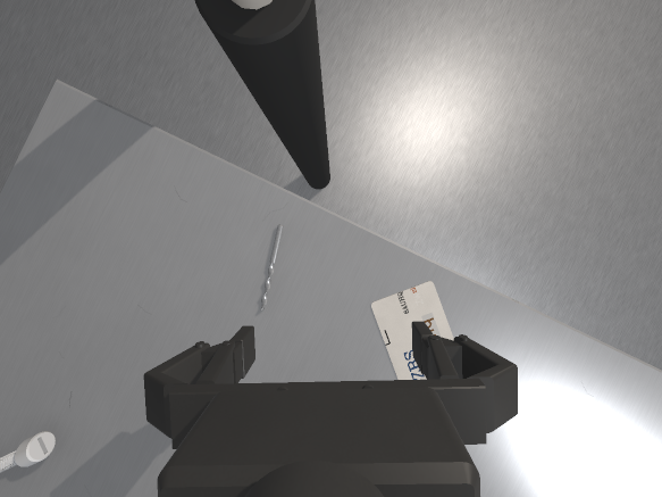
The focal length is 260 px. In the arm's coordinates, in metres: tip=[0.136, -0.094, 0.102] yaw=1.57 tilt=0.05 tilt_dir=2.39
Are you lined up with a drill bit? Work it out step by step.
Drill bit: pixel (271, 265)
Going straight down, the gripper lands at: (333, 316)
Offset right in the image ~ -0.047 m
Offset up in the image ~ 0.043 m
Image right, in the arm's axes = (cos(yaw), sin(yaw)) = (cos(1.57), sin(1.57)) = (0.001, 1.000)
Image up, in the arm's axes = (-sin(yaw), cos(yaw)) = (-1.000, 0.001)
Move = offset right * image right + offset up * image up = -0.047 * (0.001, 1.000) + 0.043 * (-1.000, 0.001) = (-0.043, -0.047) m
New position = tip + move = (0.136, -0.094) + (-0.043, -0.047) = (0.093, -0.141) m
Distance to move = sqrt((-0.043)**2 + (-0.047)**2) = 0.064 m
Lined up (within 0.02 m)? 0.064 >= 0.02, so no
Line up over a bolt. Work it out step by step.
Bolt: pixel (22, 456)
Going straight down, the gripper lands at: (333, 316)
Offset right in the image ~ -0.229 m
Offset up in the image ~ -0.086 m
Image right, in the arm's axes = (cos(yaw), sin(yaw)) = (cos(1.57), sin(1.57)) = (0.001, 1.000)
Image up, in the arm's axes = (-sin(yaw), cos(yaw)) = (-1.000, 0.001)
Move = offset right * image right + offset up * image up = -0.229 * (0.001, 1.000) + (-0.086) * (-1.000, 0.001) = (0.086, -0.229) m
New position = tip + move = (0.136, -0.094) + (0.086, -0.229) = (0.222, -0.323) m
Distance to move = sqrt(0.086**2 + (-0.229)**2) = 0.245 m
Lined up before moving (within 0.02 m)? 0.245 >= 0.02, so no
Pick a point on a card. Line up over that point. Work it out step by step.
Card: pixel (399, 324)
Going straight down, the gripper lands at: (333, 316)
Offset right in the image ~ 0.053 m
Offset up in the image ~ -0.008 m
Image right, in the arm's axes = (cos(yaw), sin(yaw)) = (cos(1.57), sin(1.57)) = (0.001, 1.000)
Image up, in the arm's axes = (-sin(yaw), cos(yaw)) = (-1.000, 0.001)
Move = offset right * image right + offset up * image up = 0.053 * (0.001, 1.000) + (-0.008) * (-1.000, 0.001) = (0.008, 0.053) m
New position = tip + move = (0.136, -0.094) + (0.008, 0.053) = (0.144, -0.041) m
Distance to move = sqrt(0.008**2 + 0.053**2) = 0.054 m
Lined up before moving (within 0.02 m)? 0.054 >= 0.02, so no
